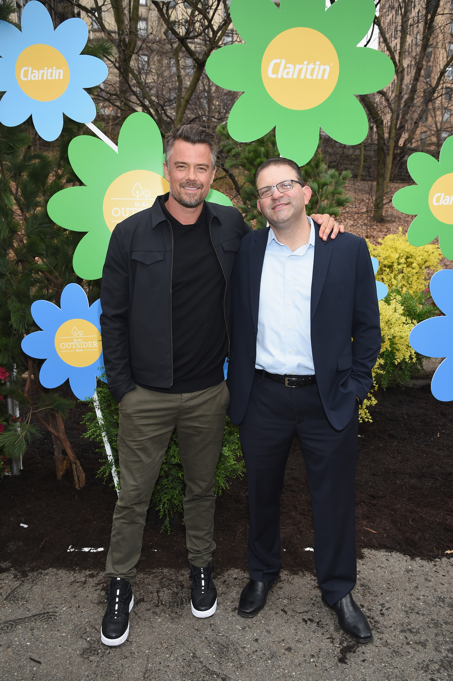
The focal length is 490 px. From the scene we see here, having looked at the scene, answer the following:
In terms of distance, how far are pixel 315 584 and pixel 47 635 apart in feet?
4.80

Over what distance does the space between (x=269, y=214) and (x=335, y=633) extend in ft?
6.95

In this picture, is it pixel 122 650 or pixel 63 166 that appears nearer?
pixel 122 650

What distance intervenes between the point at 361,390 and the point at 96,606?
1854 millimetres

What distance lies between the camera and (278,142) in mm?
2906

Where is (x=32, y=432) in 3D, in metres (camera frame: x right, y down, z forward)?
(-1.33, 0.63, 3.38)

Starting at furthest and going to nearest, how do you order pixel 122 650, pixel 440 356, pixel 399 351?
1. pixel 399 351
2. pixel 440 356
3. pixel 122 650

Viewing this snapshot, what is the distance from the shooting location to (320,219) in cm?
252

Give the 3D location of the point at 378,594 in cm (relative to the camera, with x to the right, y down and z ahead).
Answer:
(85, 142, 276)

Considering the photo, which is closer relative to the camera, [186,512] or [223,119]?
[186,512]

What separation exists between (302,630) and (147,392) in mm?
1448

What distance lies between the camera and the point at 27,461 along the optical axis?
4215mm

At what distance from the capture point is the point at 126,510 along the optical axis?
99.6 inches

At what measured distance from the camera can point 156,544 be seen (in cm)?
319

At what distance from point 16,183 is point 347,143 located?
2.36 meters

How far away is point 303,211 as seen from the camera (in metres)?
2.41

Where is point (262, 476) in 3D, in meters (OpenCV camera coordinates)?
(0.19, 0.72, 2.60)

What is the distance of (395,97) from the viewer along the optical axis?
1212cm

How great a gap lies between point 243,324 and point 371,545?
174cm

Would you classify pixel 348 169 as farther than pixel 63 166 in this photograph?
Yes

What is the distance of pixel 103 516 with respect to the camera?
3.46 metres

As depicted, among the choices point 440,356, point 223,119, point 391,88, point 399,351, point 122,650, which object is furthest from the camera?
point 391,88

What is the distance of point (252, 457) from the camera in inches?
102
